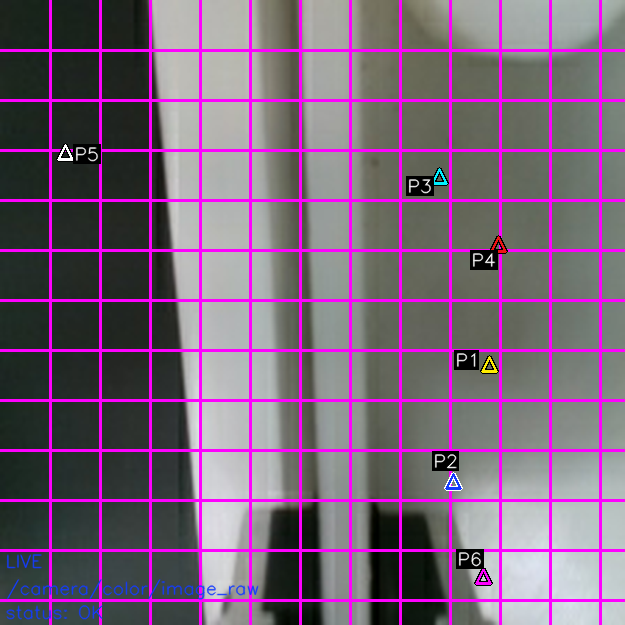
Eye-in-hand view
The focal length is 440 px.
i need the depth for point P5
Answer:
about 12.3cm
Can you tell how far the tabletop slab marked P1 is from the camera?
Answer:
about 7.9cm
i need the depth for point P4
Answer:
about 7.5cm
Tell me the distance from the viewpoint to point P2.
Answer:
about 8.3cm
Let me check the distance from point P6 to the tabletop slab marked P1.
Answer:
about 2.4cm
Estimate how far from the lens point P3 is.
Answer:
about 7.5cm
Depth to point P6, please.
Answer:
about 8.5cm
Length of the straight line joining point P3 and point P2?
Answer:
about 3.2cm
